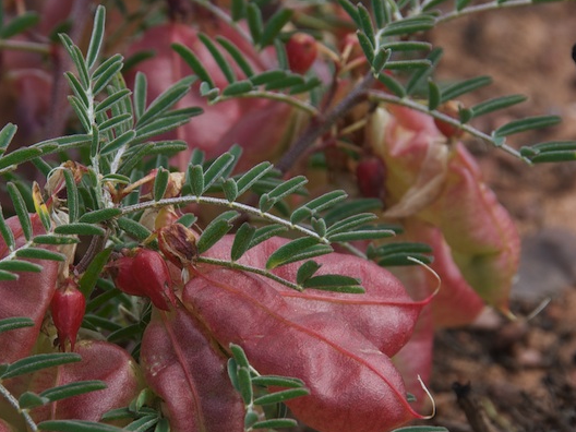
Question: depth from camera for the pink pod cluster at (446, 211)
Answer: approximately 38.6 cm

